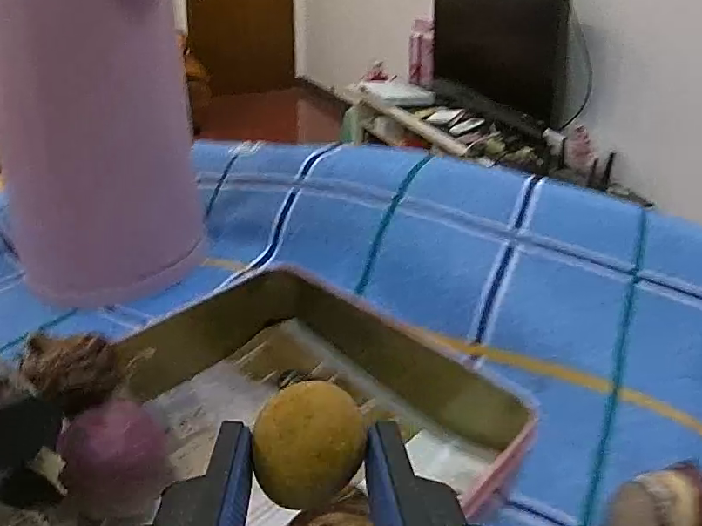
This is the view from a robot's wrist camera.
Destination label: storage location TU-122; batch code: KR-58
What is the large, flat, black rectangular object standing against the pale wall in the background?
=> It is a television.
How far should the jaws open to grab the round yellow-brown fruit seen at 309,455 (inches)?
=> 1.0
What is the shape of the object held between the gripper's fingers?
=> The held object is round, like a ball.
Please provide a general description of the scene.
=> A gripper holds a yellow-brown ball-like object above an open tray containing several items, on a surface covered with a blue checked cloth. A large pink cylindrical object stands at the left, and further dark, brown and purplish objects lie near the tray. In the background, a television stands on a cluttered low unit against a pale wall.
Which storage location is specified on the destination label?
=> TU-122
